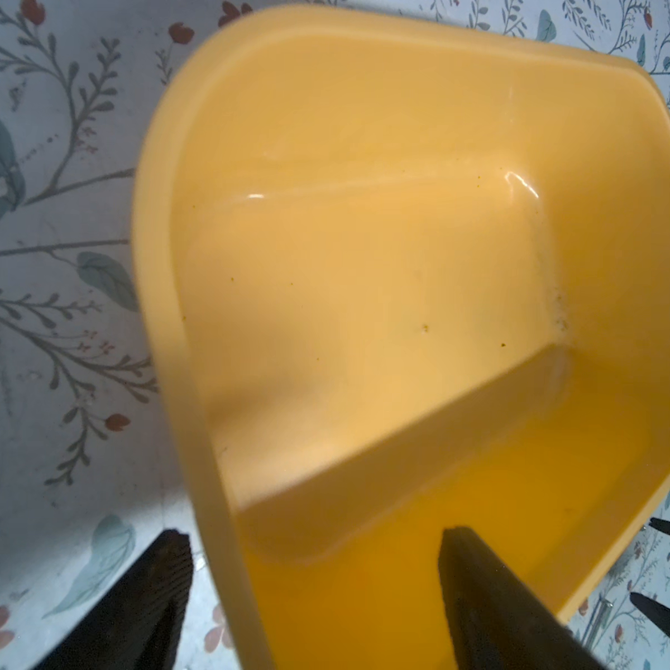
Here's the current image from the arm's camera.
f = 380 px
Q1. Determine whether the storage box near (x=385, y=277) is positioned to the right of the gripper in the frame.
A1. Yes

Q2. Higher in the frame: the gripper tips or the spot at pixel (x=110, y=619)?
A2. The gripper tips

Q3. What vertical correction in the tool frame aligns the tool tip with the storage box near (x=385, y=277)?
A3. 3.5 cm up

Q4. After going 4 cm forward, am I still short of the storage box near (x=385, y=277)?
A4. Yes

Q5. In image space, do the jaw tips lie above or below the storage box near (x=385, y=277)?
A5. Below

